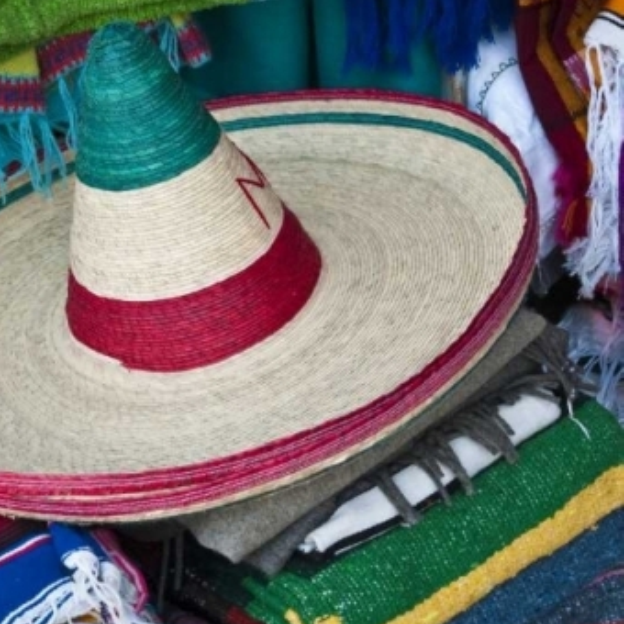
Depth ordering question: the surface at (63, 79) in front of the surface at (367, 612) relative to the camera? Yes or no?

no

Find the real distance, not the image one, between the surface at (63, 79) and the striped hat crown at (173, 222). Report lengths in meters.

approx. 0.30 m

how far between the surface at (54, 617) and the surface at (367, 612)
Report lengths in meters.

approx. 0.25 m

